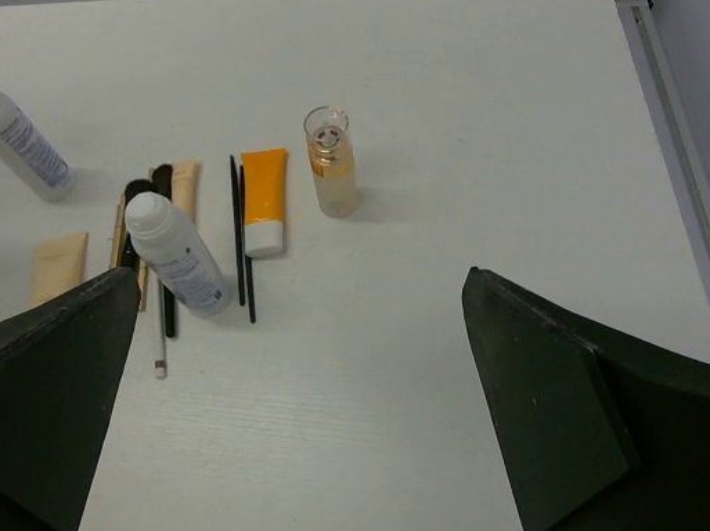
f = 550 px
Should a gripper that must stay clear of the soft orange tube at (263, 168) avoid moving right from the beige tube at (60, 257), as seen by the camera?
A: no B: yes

B

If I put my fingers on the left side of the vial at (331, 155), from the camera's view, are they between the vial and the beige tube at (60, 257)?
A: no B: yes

B

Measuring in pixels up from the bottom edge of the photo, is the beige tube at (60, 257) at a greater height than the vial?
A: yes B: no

B

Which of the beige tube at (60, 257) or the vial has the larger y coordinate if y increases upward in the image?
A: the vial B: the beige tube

A

